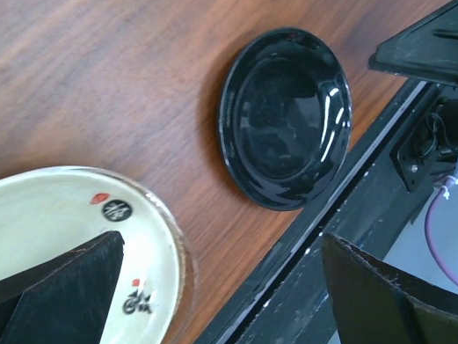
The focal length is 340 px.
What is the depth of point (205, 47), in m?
0.251
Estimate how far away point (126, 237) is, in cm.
22.1
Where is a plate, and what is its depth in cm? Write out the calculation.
Location: (286, 102)
Edges: (284, 28), (284, 209)
Apparent size = 209 - 28 = 181 px
Real size ~ 14.7 cm
Depth = focal length * real size / apparent size = 340 * 14.7 / 181 = 27.6 cm
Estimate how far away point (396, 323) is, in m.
0.081
